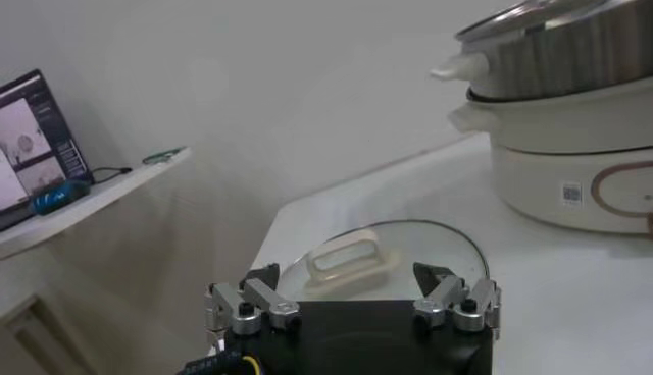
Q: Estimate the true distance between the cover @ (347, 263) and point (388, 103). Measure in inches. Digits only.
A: 16.8
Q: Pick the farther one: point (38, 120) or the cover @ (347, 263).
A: point (38, 120)
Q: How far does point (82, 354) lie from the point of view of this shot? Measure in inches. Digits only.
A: 42.3
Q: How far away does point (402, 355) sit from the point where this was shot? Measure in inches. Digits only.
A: 5.2
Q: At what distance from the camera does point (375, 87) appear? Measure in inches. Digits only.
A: 27.2
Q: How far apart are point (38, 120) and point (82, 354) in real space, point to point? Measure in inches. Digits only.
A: 31.3
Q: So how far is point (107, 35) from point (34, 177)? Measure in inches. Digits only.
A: 13.9
